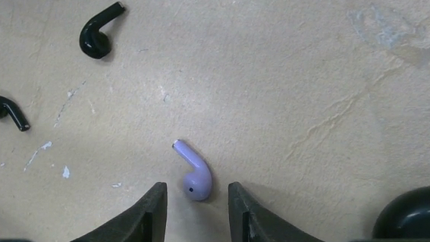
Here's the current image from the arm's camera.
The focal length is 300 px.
How far to the left or right of where the gripper is pointing is the black round case seen at <409, 214>, in m?
right by 0.083
tcp to the lavender earbud seen at <196, 175> along the approach axis, how far
Answer in m. Just the number.
0.008
